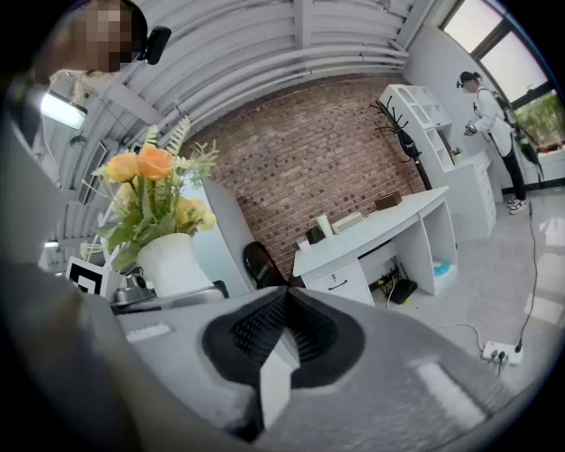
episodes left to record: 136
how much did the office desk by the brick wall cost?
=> can't tell from the photo
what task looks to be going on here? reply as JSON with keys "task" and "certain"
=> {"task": "possibly handling or arranging the flowers in the vase", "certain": false}
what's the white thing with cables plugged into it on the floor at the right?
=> a power strip
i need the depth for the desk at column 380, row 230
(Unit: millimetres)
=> 662 mm
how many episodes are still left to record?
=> 136 episodes
